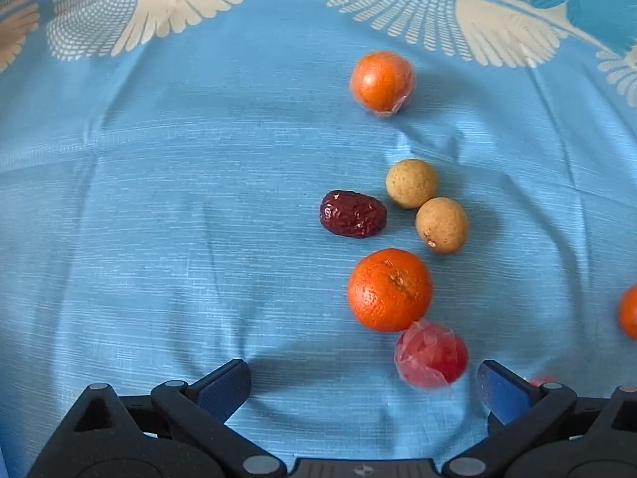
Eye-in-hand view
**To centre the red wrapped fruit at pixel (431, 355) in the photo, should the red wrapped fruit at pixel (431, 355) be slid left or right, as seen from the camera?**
left

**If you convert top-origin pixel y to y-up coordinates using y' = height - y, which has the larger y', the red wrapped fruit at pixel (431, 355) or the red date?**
the red date

